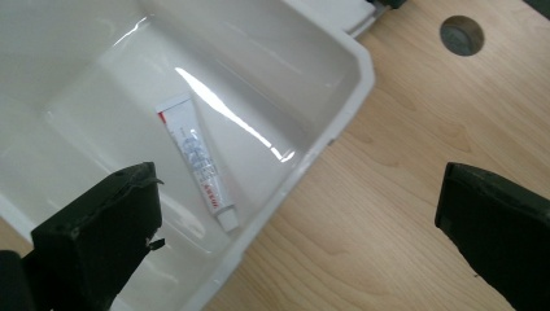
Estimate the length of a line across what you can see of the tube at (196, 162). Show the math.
Actual size ≈ 13.3 cm
Opposite edges: (172, 98), (222, 227)
Size in the image = √((222 − 172)² + (227 − 98)²) = 138 px
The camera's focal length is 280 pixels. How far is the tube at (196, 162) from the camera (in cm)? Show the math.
Depth = focal length × actual size / size in the image = 280 × 13.3 / 138 = 27.0 cm
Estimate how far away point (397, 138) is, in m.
0.277
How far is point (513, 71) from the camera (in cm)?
29.9
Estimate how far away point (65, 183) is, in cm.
25.2
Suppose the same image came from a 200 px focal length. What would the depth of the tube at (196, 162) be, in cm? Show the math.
Depth = focal length × actual size / size in the image = 200 × 13.3 / 138 = 19.3 cm
